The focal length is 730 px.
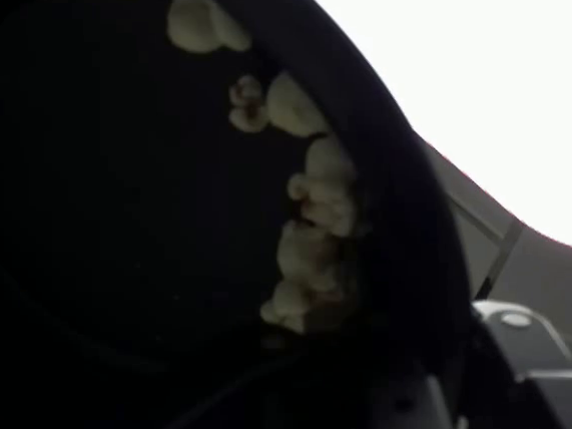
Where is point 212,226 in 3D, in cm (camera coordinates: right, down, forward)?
(-1.9, 0.3, 18.7)

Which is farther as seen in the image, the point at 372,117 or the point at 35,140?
the point at 35,140

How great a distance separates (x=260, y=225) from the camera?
7.13 inches

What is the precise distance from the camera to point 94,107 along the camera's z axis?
183mm

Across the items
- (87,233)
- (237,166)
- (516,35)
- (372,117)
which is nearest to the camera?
(372,117)

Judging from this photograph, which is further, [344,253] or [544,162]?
[544,162]

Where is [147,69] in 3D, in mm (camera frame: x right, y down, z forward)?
(-33, -34, 172)

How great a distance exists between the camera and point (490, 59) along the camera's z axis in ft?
1.615

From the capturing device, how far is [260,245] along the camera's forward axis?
183mm

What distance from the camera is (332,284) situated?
149 millimetres

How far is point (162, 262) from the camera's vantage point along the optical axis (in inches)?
7.82

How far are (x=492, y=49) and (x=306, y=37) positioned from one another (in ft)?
1.306

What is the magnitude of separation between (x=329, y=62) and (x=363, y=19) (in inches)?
16.64

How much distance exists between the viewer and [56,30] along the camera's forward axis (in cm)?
17.6

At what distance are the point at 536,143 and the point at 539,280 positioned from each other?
708mm

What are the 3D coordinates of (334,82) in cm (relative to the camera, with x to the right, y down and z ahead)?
(0.8, -2.1, 11.9)

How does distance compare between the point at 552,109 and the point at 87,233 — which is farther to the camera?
the point at 552,109

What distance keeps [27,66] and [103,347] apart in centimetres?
8.6

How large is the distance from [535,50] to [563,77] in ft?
0.083

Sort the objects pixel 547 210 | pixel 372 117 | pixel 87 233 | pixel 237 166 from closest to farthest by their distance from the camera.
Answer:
pixel 372 117 < pixel 237 166 < pixel 87 233 < pixel 547 210

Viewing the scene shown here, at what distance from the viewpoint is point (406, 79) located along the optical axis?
1.785 feet

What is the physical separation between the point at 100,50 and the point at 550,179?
436 mm

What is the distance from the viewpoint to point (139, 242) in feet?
0.650
